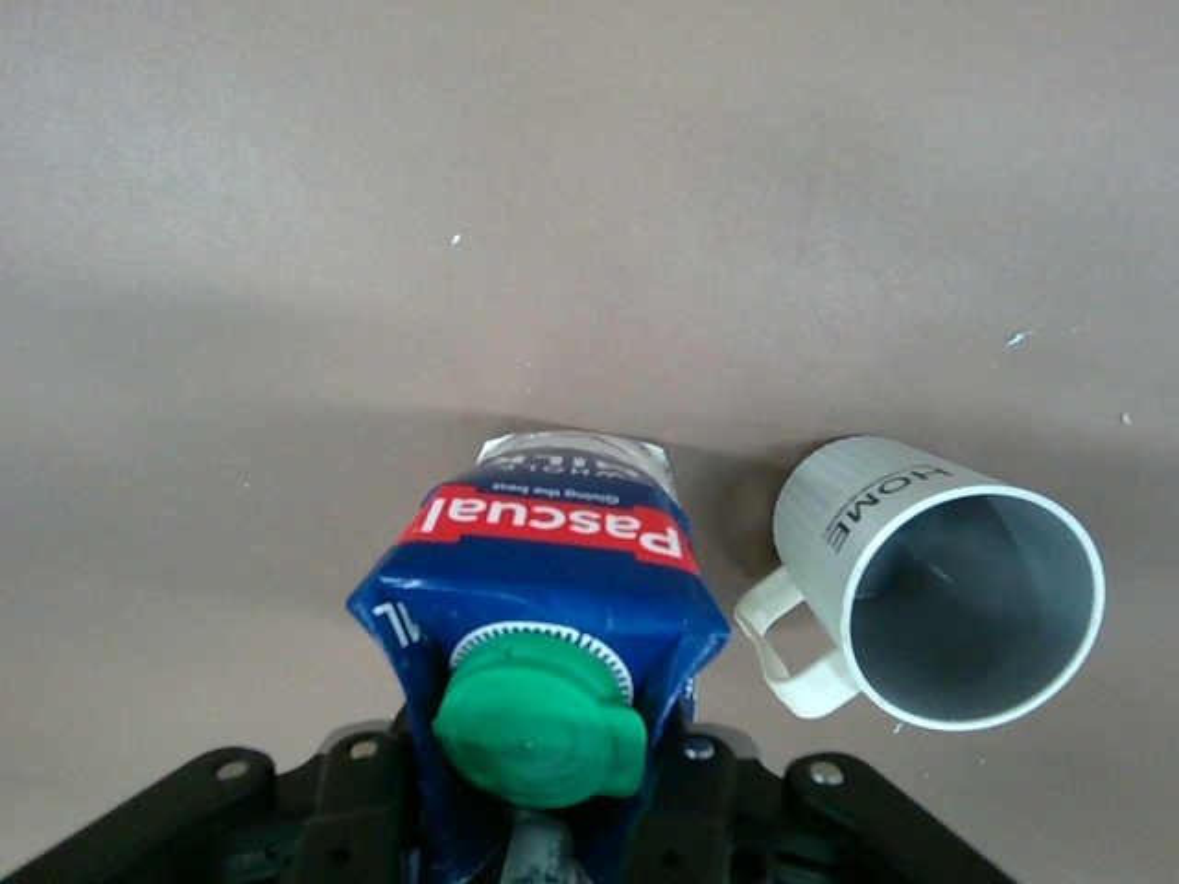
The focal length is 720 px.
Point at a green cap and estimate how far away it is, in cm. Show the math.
Pixel: (536, 721)
Edge pixels: (450, 682), (643, 769)
Size in the image = √((643 − 450)² + (769 − 682)²) = 212 px
Actual size ≈ 3.3 cm
Distance from the camera = focal length × actual size / size in the image = 720 × 3.3 / 212 = 11.2 cm
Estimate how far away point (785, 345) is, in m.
0.29
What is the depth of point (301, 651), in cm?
31.0
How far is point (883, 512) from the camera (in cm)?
21.3
